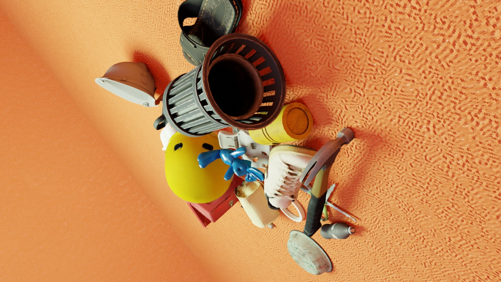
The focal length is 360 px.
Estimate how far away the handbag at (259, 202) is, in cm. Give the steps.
Edges: (243, 181), (270, 224)
True span across the line of sight ≈ 14.7 cm
Span in the image = √((270 − 243)² + (224 − 181)²) = 51 px
Depth = focal length × true span ÷ span in the image = 360 × 14.7 ÷ 51 = 103.8 cm
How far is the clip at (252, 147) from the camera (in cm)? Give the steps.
Edges: (218, 131), (268, 162)
True span across the line of sight ≈ 14.1 cm
Span in the image = √((268 − 218)² + (162 − 131)²) = 59 px
Depth = focal length × true span ÷ span in the image = 360 × 14.1 ÷ 59 = 86.0 cm
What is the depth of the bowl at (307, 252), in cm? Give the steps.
Edges: (290, 231), (330, 271)
True span across the line of sight ≈ 16.3 cm
Span in the image = √((330 − 290)² + (271 − 231)²) = 57 px
Depth = focal length × true span ÷ span in the image = 360 × 16.3 ÷ 57 = 102.9 cm
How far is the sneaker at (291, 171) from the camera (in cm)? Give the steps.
Edges: (297, 145), (271, 205)
True span across the line of sight ≈ 14.0 cm
Span in the image = √((297 − 271)² + (205 − 145)²) = 65 px
Depth = focal length × true span ÷ span in the image = 360 × 14.0 ÷ 65 = 77.5 cm
